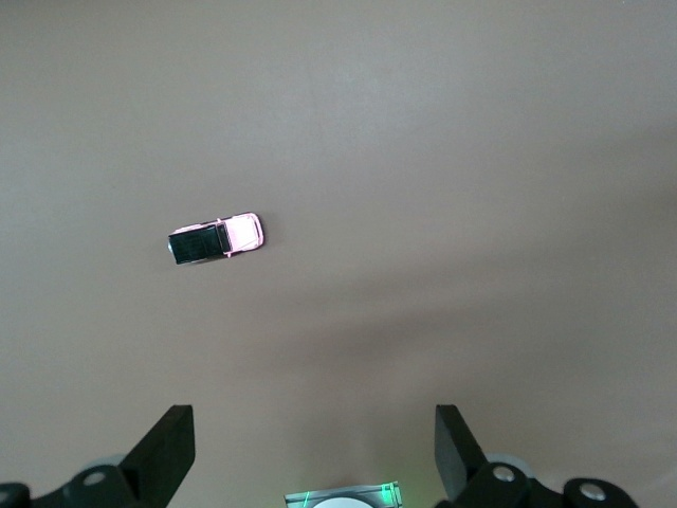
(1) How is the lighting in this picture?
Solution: Dim and soft, with faint shadows
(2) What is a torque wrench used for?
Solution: Tightening bolts to a set torque
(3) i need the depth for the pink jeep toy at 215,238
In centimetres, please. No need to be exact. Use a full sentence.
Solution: The distance from the camera to the pink jeep toy at 215,238 is 57 centimeters.
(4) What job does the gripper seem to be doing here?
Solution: It may be about to pick up the toy vehicle, though it isn't touching it yet.
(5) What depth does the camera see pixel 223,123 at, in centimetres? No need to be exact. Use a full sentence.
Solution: Pixel 223,123 sits 58 centimeters from the camera.
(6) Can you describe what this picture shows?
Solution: A small pink and black toy vehicle sits on a plain greyish surface, with two dark gripper fingers at the bottom edge.
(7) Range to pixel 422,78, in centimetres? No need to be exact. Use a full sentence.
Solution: Measured from the camera, pixel 422,78 is 55 centimeters away.
